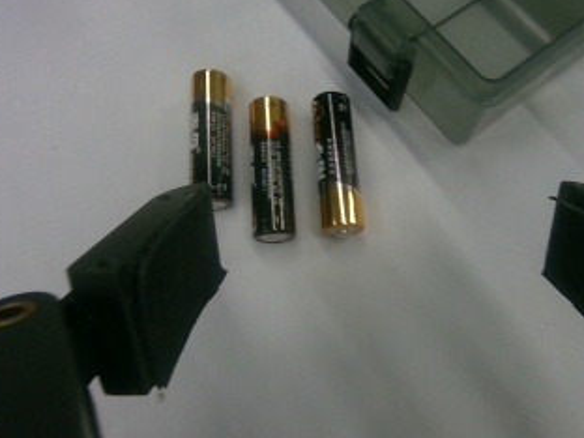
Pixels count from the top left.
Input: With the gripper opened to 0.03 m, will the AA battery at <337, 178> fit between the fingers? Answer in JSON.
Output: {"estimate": true}
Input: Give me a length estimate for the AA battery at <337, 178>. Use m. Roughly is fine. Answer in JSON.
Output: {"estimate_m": 0.05}
